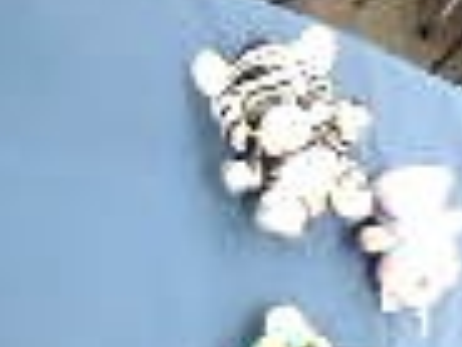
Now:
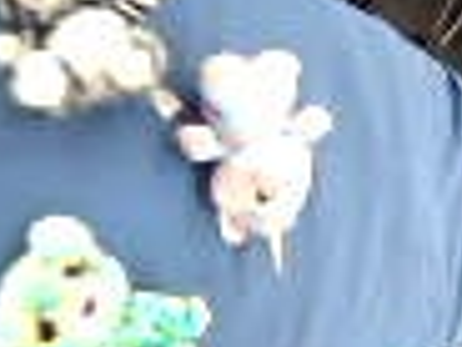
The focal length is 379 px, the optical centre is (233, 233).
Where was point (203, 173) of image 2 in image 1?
[372, 261]
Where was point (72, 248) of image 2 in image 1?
[297, 333]
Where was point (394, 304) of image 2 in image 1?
out of view
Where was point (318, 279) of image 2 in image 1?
[439, 334]
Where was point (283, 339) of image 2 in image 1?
out of view
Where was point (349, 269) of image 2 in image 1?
[460, 324]
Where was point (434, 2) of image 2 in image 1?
out of view
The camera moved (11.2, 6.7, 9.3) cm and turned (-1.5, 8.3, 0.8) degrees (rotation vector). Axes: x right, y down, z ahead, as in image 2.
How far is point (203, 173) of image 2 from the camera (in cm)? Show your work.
Match in image 1: (372, 261)
Lens distortion: too large to triangulate
Depth by eye ≈ 31.3 cm
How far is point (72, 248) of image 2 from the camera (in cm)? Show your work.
Match in image 1: (297, 333)
Lens distortion: too large to triangulate
Depth by eye ≈ 21.8 cm
